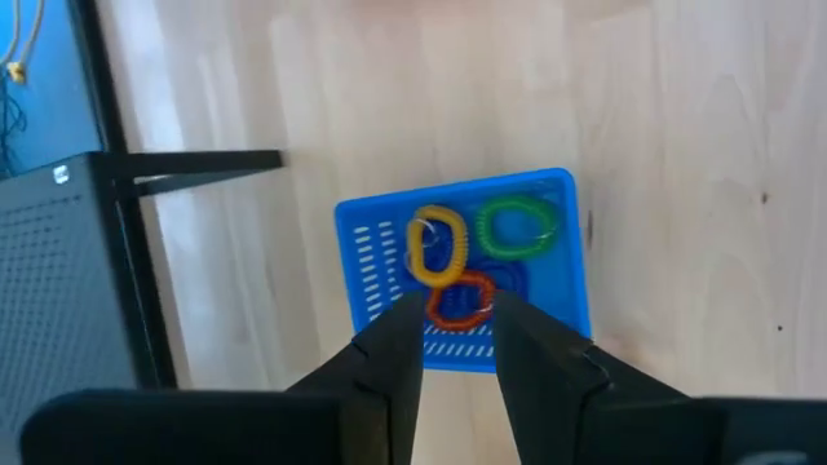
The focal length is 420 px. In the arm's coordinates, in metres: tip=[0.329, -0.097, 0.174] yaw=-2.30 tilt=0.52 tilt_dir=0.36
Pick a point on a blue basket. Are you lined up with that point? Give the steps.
Blue basket: pixel (371, 217)
Where the gripper would land: (559, 237)
Error right in the picture ~ -0.123 m
Error up in the picture ~ 0.010 m
Picture right, in the arm's axes = (cos(yaw), sin(yaw)) = (cos(-2.30), sin(-2.30)) = (-0.666, -0.746)
Picture up, in the arm's axes = (-sin(yaw), cos(yaw)) = (0.746, -0.666)
Move = error right * picture right + error up * picture up = -0.123 * (-0.666, -0.746) + 0.010 * (0.746, -0.666) = (0.089, 0.085) m
Goal = tip + move = (0.329, -0.097) + (0.089, 0.085) = (0.418, -0.012) m
Distance to move = sqrt(0.089**2 + 0.085**2) = 0.123 m
Lined up (within 0.02 m)? 0.123 >= 0.02, so no
